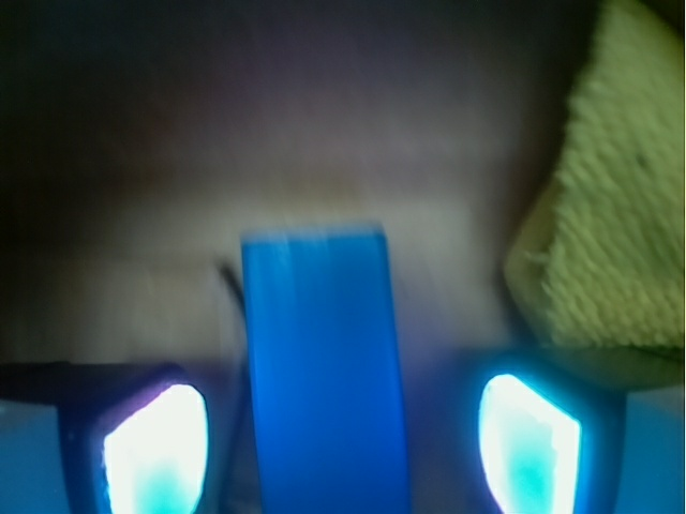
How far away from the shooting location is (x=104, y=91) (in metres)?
0.106

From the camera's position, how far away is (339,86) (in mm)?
103

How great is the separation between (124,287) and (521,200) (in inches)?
4.63

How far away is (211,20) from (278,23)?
2.1 cm

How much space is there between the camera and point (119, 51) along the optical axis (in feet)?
0.349

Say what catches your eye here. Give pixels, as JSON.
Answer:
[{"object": "blue block", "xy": [322, 374]}]

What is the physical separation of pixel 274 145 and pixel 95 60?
0.067m

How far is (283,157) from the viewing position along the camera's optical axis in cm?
10.2

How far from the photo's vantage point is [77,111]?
0.106 meters

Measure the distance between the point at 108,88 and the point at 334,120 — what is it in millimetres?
72

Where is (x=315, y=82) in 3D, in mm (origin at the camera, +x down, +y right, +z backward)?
(-53, -3, -103)

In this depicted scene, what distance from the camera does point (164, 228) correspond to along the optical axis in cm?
10.3

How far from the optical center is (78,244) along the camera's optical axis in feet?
0.340

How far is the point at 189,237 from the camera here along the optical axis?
0.102 m

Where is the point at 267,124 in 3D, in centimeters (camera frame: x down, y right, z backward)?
(-4.0, -1.7, -10.3)
